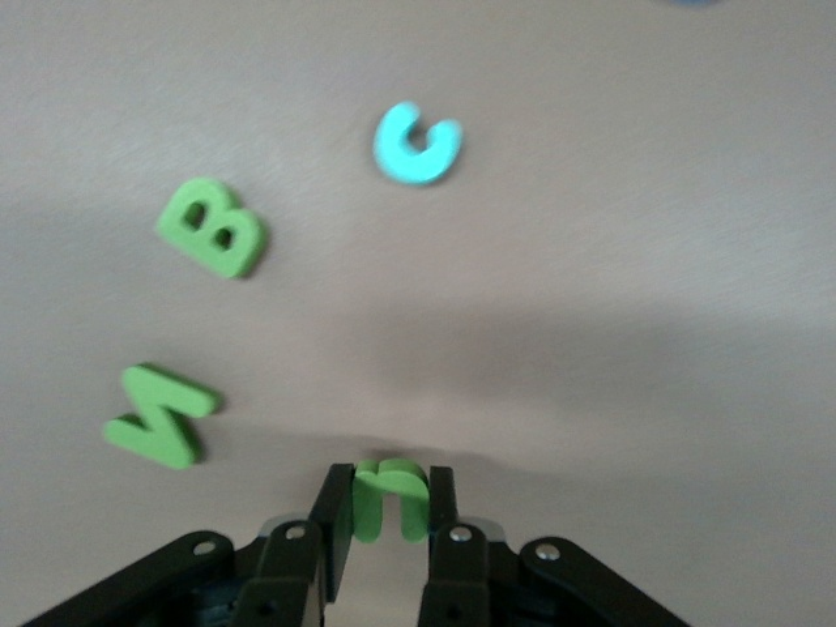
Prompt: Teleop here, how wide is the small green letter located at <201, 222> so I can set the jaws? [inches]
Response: 1.3 in

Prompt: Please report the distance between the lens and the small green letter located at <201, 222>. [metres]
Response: 0.172 m

